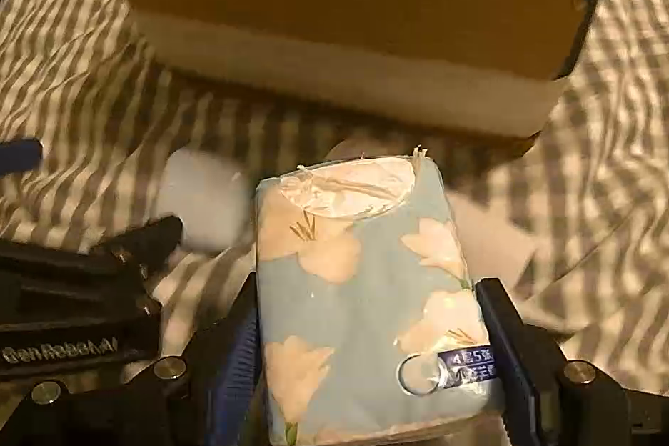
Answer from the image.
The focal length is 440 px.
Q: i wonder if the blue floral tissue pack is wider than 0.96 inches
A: yes
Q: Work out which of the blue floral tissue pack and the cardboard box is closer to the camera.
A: blue floral tissue pack
